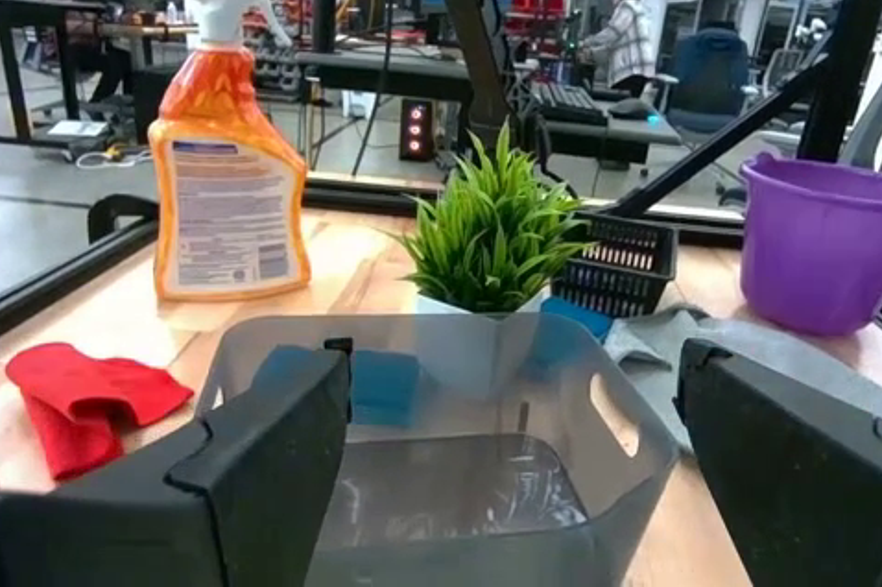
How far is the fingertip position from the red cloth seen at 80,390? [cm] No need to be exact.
31
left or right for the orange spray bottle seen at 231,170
left
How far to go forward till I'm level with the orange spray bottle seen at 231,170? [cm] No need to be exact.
37
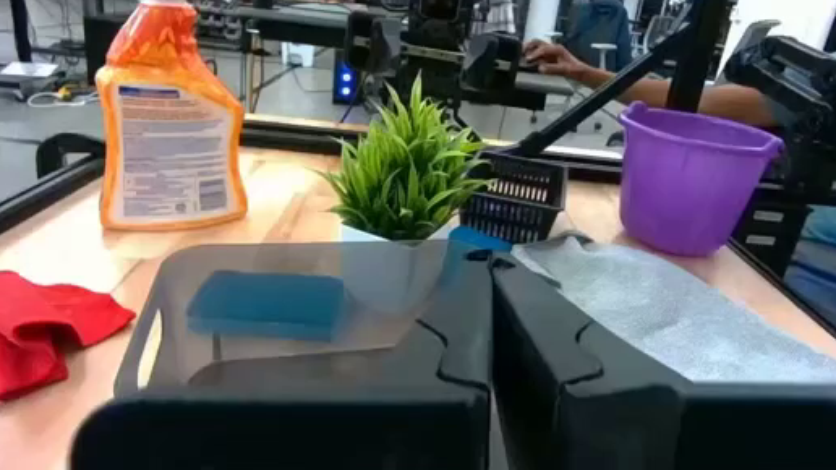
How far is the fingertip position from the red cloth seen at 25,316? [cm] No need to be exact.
32
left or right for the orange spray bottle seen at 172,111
left
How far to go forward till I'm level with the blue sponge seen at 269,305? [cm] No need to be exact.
18
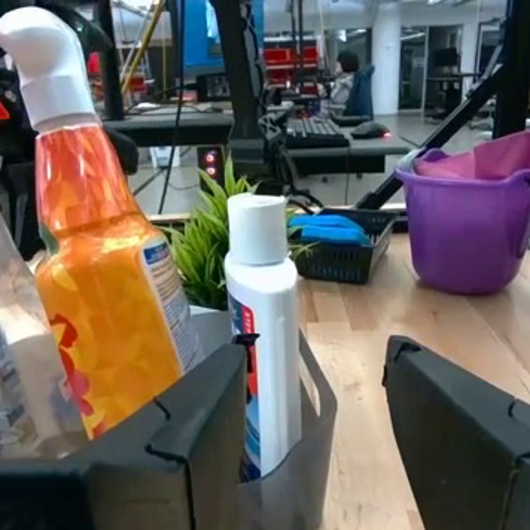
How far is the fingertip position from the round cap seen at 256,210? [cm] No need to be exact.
11
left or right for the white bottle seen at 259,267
left
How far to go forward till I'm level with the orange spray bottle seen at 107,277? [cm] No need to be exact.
11
